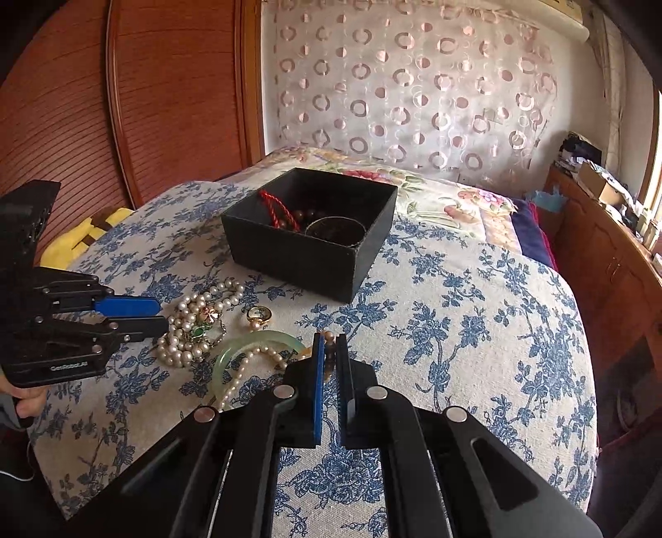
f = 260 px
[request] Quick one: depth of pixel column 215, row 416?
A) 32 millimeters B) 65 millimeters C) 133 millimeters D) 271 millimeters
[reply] B
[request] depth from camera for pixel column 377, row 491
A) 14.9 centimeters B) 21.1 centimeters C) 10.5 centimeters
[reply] C
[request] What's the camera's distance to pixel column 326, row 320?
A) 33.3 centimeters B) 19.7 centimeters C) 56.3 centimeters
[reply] B
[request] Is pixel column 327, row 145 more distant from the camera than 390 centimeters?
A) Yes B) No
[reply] B
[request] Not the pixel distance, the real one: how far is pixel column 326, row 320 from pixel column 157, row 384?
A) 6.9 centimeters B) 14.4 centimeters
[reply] B
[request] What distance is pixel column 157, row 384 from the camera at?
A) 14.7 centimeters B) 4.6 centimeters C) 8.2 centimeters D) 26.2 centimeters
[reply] A
